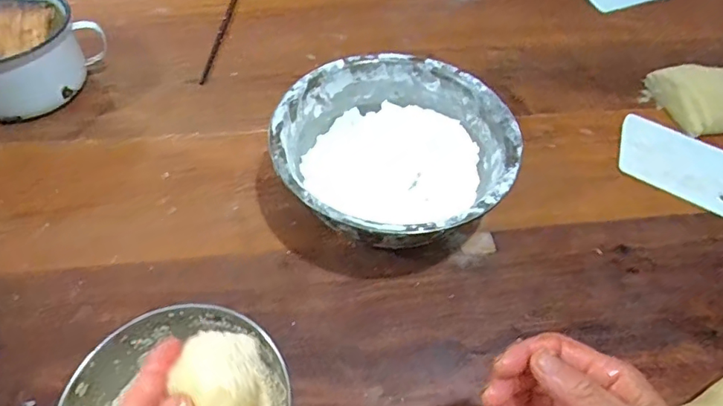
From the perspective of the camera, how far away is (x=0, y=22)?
23.13 inches

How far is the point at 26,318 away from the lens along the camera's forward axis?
1.368ft

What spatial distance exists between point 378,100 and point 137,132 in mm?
267

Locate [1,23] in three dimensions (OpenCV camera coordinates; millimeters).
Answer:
(-410, -205, 588)

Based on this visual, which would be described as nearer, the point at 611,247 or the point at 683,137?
the point at 611,247

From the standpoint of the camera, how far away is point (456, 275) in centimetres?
46.8

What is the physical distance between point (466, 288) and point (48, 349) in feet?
1.145

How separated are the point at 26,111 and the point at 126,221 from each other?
202mm

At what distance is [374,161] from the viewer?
0.559 m

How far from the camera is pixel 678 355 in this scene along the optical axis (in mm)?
425

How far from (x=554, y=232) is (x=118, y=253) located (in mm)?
416

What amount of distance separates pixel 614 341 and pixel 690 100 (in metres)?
0.331

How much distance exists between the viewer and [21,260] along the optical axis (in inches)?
18.13

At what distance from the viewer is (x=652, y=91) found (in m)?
0.644

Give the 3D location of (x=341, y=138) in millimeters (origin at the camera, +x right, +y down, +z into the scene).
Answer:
(-21, -70, 562)

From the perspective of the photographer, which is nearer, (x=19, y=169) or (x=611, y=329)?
(x=611, y=329)

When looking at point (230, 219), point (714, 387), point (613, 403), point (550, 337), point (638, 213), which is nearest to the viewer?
point (613, 403)

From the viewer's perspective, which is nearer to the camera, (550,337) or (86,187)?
(550,337)

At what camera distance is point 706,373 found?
1.362ft

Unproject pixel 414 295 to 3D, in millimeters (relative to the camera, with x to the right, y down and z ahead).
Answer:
(47, 82, 457)

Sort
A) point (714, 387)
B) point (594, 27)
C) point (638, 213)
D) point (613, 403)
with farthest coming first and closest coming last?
1. point (594, 27)
2. point (638, 213)
3. point (714, 387)
4. point (613, 403)

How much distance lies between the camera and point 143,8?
27.25 inches

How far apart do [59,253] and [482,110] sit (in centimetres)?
42.3
